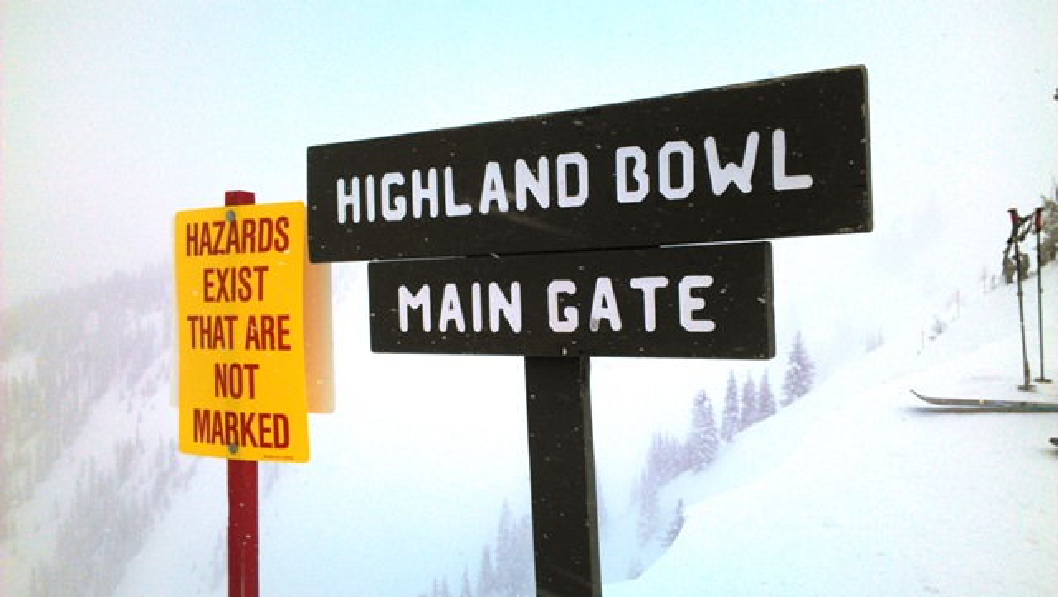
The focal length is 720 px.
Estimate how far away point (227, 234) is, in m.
1.441
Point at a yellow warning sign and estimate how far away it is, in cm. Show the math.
Position in the image: (242, 331)
Opposite edges: (238, 205), (245, 457)
Size in pixels = √((245 − 238)² + (457 − 205)²) = 252 px
True size ≈ 50.0 cm
Depth = focal length × true size / size in pixels = 720 × 50.0 / 252 = 142.9 cm
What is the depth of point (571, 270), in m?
1.018
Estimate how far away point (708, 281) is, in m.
0.945
